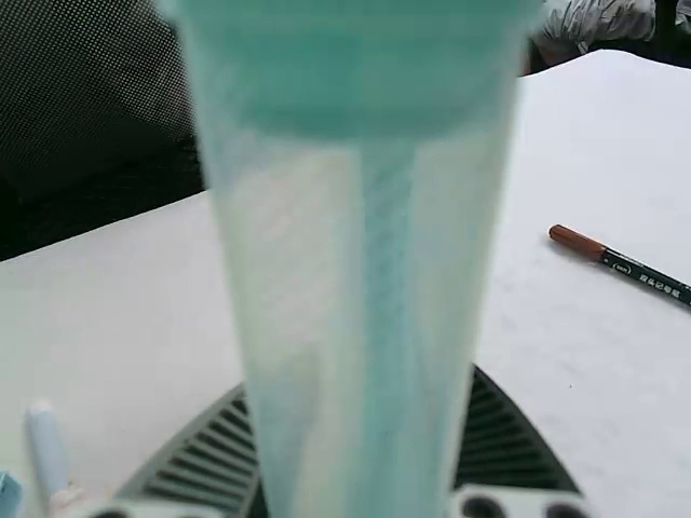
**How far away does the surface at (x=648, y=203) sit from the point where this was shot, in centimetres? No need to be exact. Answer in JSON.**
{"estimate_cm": 38}

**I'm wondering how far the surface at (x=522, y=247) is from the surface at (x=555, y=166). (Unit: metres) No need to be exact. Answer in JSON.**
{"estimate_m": 0.13}

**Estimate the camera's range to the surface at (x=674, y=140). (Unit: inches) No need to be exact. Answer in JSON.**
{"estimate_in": 18}

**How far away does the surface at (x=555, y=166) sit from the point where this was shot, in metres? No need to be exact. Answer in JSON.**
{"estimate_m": 0.44}

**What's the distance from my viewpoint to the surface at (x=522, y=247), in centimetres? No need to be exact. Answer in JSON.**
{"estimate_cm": 35}

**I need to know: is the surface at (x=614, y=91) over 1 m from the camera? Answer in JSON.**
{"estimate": false}

